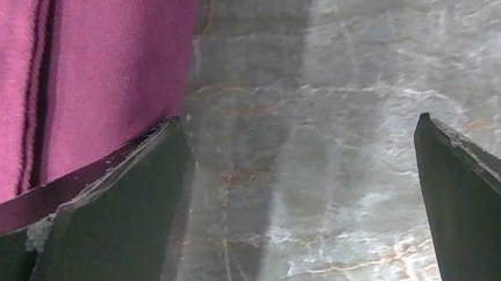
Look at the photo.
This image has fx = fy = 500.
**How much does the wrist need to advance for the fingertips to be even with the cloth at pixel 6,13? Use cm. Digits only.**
5.1

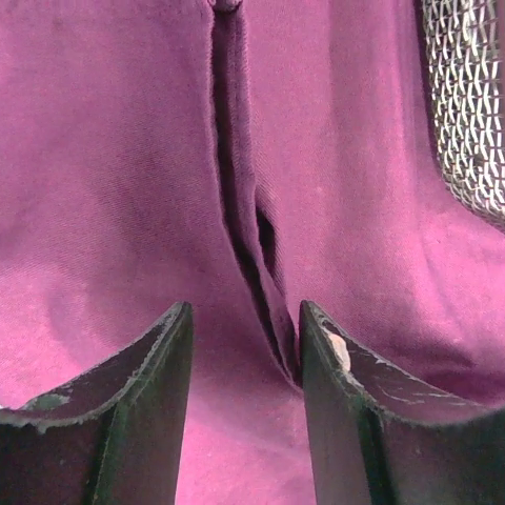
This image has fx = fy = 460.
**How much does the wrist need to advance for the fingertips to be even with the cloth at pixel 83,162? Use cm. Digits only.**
5.7

